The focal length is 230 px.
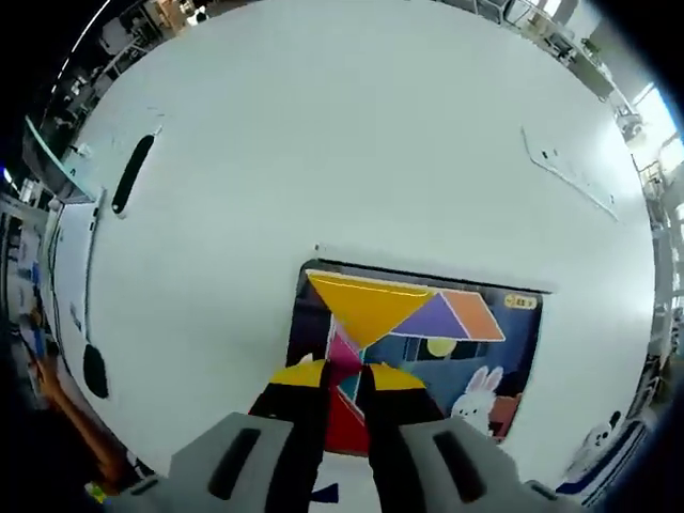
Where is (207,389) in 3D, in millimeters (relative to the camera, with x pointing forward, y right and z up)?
(166, -139, -132)

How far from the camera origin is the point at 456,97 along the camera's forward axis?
205mm

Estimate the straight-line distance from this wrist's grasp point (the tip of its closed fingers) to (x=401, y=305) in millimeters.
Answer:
40

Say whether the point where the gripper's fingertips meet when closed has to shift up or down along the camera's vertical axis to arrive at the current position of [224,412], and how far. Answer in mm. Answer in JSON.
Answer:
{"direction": "down", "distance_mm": 99}

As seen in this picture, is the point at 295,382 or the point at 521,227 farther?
the point at 521,227

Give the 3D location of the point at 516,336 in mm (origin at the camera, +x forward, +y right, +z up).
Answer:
(141, 144, -66)

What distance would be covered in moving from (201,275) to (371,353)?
167 millimetres

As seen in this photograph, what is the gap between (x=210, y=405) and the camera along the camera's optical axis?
0.163 m

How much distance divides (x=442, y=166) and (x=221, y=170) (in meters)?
0.224

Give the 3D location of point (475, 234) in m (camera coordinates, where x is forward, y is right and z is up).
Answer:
(0.178, 0.116, 0.021)

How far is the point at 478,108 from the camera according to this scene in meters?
0.202

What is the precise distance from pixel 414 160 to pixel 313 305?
0.156 m

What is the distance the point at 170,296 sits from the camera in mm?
181

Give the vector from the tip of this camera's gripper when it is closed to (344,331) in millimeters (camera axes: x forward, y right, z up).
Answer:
(12, -12, 8)

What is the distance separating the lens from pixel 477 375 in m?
0.141

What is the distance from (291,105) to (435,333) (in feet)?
0.874

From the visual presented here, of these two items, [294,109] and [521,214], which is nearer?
[521,214]

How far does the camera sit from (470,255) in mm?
175

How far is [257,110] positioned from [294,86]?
0.186ft

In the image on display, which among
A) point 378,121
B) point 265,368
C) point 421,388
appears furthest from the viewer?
point 378,121

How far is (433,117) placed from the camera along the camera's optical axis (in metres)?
0.199

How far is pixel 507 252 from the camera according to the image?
173mm

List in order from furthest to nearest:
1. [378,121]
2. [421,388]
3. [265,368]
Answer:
[378,121] → [265,368] → [421,388]

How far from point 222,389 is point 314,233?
0.175 m

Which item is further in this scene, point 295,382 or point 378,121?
point 378,121

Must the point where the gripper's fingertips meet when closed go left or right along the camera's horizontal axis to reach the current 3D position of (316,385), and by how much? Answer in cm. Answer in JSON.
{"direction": "left", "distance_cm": 2.4}

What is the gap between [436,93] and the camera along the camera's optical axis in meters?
0.206
